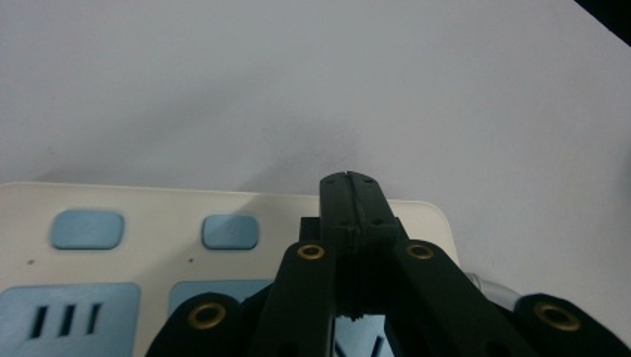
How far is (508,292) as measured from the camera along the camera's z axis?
162mm

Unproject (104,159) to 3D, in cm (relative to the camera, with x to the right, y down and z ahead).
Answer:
(-9.0, -0.8, 13.8)

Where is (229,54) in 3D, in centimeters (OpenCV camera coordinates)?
(-4.8, -7.0, 18.0)

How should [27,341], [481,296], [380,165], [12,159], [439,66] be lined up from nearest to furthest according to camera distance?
1. [481,296]
2. [27,341]
3. [12,159]
4. [380,165]
5. [439,66]

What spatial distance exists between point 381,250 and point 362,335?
0.081 feet

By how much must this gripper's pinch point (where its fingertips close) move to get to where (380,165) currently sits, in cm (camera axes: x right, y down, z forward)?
(2.6, -1.5, 6.7)

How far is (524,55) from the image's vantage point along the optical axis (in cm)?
27.3

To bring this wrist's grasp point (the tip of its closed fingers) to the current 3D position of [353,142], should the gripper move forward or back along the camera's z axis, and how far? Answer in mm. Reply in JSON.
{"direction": "forward", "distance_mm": 68}

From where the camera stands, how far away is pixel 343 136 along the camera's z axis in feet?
0.595

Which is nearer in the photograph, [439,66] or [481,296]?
[481,296]

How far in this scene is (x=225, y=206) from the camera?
11.3cm

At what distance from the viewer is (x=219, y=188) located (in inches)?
5.83

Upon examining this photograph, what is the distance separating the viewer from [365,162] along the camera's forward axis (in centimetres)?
17.9

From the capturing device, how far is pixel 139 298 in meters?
0.094

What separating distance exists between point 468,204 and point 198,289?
0.155 m

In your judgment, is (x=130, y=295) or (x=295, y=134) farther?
(x=295, y=134)

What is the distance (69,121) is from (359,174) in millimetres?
129

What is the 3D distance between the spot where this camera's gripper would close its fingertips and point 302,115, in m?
0.080

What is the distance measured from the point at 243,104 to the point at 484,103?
0.171 metres

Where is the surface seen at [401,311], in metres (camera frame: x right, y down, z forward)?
(0.018, 0.028, 0.068)

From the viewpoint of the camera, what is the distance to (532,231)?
0.195 m

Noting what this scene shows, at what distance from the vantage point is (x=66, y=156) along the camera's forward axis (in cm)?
13.3

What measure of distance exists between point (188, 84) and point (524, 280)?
21.0cm

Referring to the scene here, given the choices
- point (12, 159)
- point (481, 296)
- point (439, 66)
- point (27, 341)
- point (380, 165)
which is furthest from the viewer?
point (439, 66)

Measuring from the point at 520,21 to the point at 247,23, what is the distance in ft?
0.837

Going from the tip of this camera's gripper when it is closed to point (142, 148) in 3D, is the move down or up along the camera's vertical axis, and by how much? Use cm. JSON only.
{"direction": "up", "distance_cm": 2.1}
